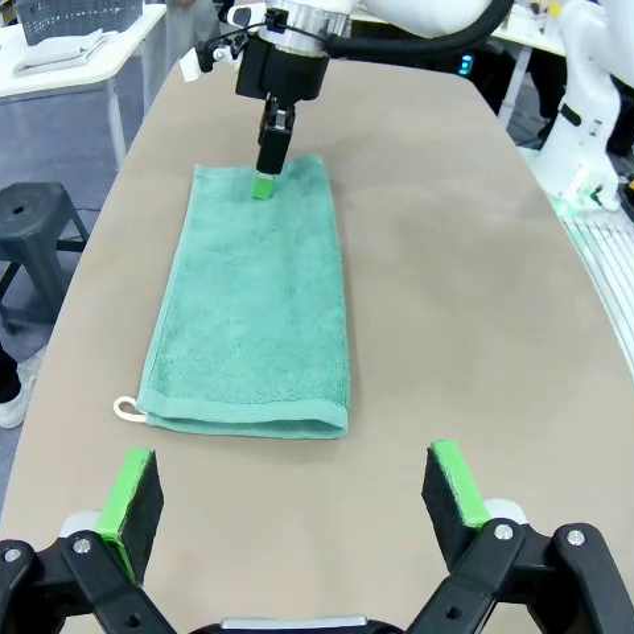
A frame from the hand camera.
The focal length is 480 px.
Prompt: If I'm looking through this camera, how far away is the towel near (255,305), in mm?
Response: 453 millimeters

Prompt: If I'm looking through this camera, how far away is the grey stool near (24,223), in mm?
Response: 1204 millimeters

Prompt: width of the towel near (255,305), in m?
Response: 0.171 meters

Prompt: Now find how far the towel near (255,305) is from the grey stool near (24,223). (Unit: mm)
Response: 1084 millimeters

